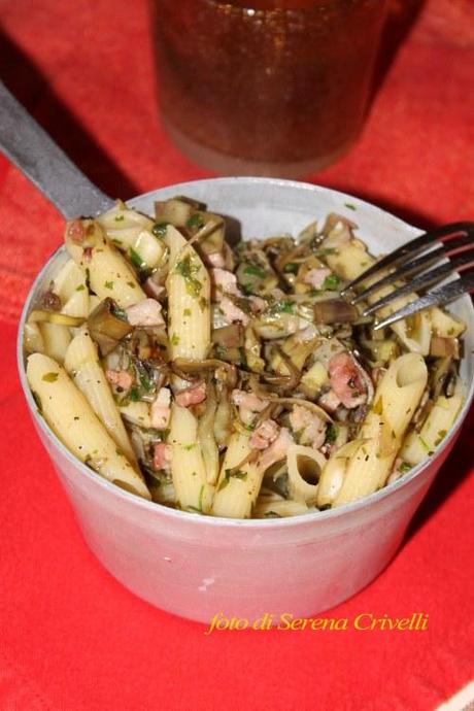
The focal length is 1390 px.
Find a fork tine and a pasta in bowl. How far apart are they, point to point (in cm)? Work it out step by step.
Fork tine: pixel (401, 273), depth ≈ 39.1 cm
Pasta in bowl: pixel (235, 364), depth ≈ 37.5 cm
Difference across the image ≈ 5.3 cm
Depth difference = 39.1 - 37.5 = 1.6 cm
Total distance = √(difference across the image² + depth difference²) = √(5.3² + 1.6²) = 5.5 cm
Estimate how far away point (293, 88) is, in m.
0.478
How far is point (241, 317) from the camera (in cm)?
38.3
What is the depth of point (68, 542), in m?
0.394
